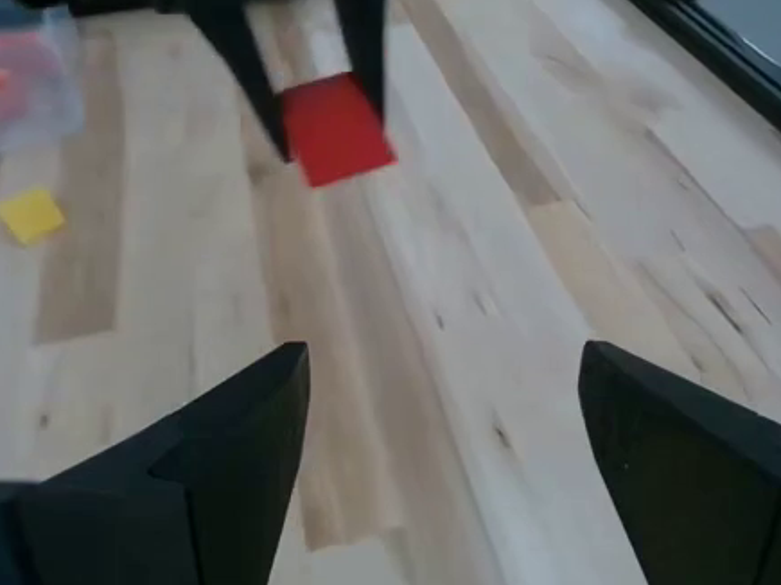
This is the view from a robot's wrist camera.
To reach the yellow block at 31,214, the small red rectangular block at 338,142 would have to move horizontally in the image, toward the left.
best vertical move in the frame to get away from the small red rectangular block at 338,142: down
the small red rectangular block at 338,142 is the destination; in depth from the camera, the yellow block at 31,214 goes closer
